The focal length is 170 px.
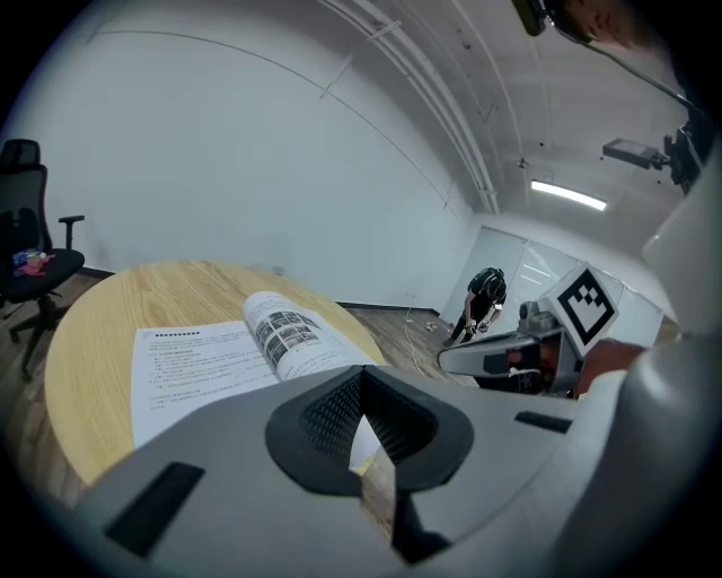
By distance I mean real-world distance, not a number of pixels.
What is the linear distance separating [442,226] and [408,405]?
3.375 m

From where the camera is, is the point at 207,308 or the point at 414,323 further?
the point at 414,323

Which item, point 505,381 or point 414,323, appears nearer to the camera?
point 505,381

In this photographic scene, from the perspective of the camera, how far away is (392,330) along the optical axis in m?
2.238

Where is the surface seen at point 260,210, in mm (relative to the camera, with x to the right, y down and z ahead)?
(-861, -649, 1259)

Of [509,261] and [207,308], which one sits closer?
[207,308]

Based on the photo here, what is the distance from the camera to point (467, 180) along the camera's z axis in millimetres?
2836

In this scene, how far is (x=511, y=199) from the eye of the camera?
2.843 meters

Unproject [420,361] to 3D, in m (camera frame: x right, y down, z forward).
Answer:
(0.661, 0.844, 1.772)

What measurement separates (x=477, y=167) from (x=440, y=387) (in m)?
3.380

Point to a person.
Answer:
(485, 299)

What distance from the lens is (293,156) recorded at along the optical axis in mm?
1205

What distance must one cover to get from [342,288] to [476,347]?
6.627ft

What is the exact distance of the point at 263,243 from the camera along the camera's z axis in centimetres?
139.3

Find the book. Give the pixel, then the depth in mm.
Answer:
(213, 350), 172 mm

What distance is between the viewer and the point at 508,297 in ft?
9.520

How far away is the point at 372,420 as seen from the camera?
0.286 feet

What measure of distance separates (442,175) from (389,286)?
2.044 m

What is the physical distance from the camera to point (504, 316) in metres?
2.905
